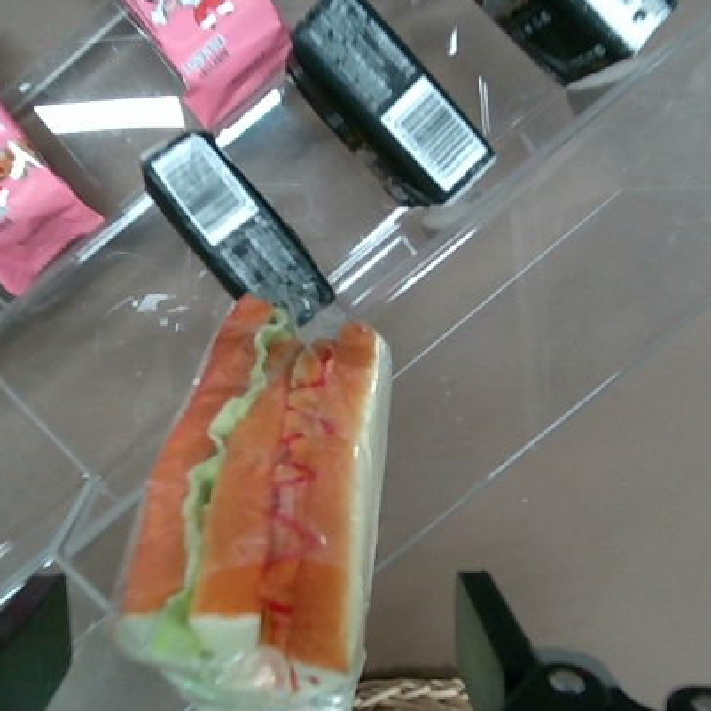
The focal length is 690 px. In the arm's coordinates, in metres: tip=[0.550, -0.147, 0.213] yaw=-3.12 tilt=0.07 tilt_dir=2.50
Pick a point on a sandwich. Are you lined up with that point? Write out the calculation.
Sandwich: pixel (266, 506)
Spot straight below the gripper: (268, 581)
Offset right in the picture: about 0.001 m
Offset up in the picture: about 0.021 m
Picture right, in the arm's axes = (cos(yaw), sin(yaw)) = (cos(-3.12), sin(-3.12)) = (-1.000, -0.022)
Picture up, in the arm's axes = (-sin(yaw), cos(yaw)) = (0.022, -1.000)
Move = offset right * picture right + offset up * picture up = 0.001 * (-1.000, -0.022) + 0.021 * (0.022, -1.000) = (-0.001, -0.021) m
Goal = tip + move = (0.550, -0.147) + (-0.001, -0.021) = (0.549, -0.168) m
Length of the move = sqrt((-0.001)^2 + (-0.021)^2) = 0.021 m
Lined up (within 0.02 m)? 0.021 >= 0.02, so no
